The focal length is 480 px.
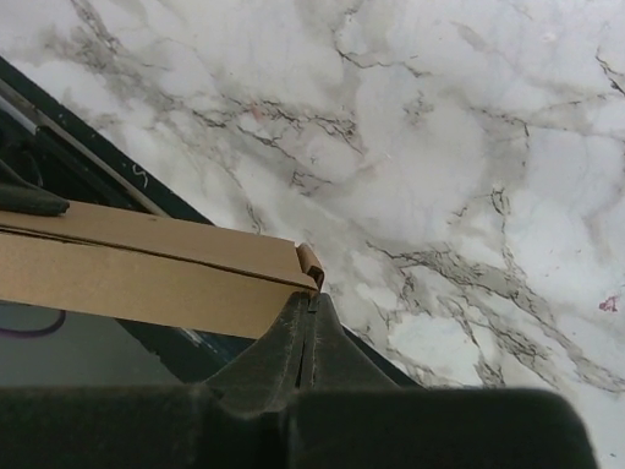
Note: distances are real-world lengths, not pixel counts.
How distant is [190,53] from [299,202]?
0.122 meters

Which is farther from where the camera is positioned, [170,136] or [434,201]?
[170,136]

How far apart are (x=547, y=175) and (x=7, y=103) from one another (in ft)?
1.568

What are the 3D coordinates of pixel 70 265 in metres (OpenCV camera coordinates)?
(-0.074, 0.009, 0.148)

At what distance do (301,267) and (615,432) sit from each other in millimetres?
187

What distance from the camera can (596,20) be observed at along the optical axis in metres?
0.189

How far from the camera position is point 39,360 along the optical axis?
58.6 cm

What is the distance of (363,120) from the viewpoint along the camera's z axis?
10.25 inches

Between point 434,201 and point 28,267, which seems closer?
point 28,267

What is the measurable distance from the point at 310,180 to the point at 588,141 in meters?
0.150

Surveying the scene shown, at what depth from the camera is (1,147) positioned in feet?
1.494

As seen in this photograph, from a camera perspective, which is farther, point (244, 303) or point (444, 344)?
point (444, 344)

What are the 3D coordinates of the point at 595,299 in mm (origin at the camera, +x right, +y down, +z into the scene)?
(133, 30, 219)

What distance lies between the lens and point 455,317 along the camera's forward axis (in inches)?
10.32

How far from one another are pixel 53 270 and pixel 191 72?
208mm

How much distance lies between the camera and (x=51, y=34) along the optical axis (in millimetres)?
394

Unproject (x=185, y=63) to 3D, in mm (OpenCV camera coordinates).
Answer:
(-84, -113, 321)

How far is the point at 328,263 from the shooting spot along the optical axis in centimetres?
30.1

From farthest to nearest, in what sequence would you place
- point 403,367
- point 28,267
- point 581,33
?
point 403,367
point 581,33
point 28,267

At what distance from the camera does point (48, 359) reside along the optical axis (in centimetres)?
57.1

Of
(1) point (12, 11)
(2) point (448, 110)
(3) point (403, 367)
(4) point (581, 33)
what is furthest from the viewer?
(1) point (12, 11)

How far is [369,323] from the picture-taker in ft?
0.971

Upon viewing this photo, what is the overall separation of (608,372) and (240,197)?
23.6 cm
